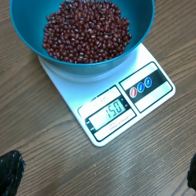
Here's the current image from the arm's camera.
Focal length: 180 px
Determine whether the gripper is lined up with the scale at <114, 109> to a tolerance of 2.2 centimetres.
No
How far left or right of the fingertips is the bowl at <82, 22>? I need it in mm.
37 millimetres left
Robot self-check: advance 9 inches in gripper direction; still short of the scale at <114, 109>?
No
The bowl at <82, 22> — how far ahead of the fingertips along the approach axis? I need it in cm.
19.1 centimetres
